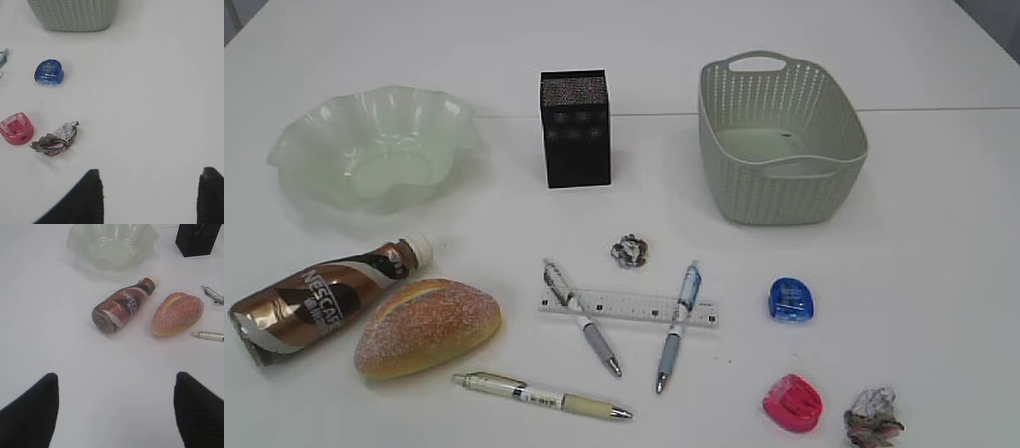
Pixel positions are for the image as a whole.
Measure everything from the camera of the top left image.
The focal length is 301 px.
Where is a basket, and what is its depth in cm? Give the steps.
Location: (71, 5)
Edges: (29, 4), (115, 4)
Size in the image = 115 − 29 = 86 px
True size ≈ 13.6 cm
Distance from the camera = focal length × true size ÷ size in the image = 301 × 13.6 ÷ 86 = 47.6 cm
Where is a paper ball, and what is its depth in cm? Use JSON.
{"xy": [55, 141], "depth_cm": 36.8}
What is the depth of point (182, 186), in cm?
36.2
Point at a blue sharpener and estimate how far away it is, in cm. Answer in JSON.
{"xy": [48, 71], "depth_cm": 44.5}
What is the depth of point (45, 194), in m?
0.35
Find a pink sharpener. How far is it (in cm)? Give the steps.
Location: (16, 129)
Edges: (9, 117), (25, 143)
Size in the image = √((25 − 9)² + (143 − 117)²) = 31 px
True size ≈ 4.1 cm
Distance from the camera = focal length × true size ÷ size in the image = 301 × 4.1 ÷ 31 = 39.8 cm
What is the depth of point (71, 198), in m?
0.09
